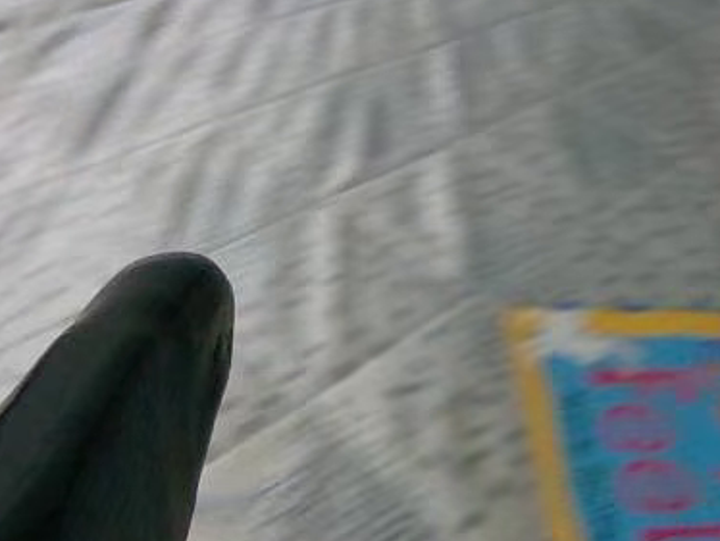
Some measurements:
Compared with the book at pixel 690,518, is the spot at 695,126 closer to the camera? Answer yes or no. Answer: No
Along the camera's depth axis, how much farther is the spot at 474,112 than the spot at 559,366, in cm? Tell me briefly. Answer: I'd say 16.3 cm.
Is the spot at 180,384 nearer than 4 cm to the camera or not? Answer yes or no. Answer: No
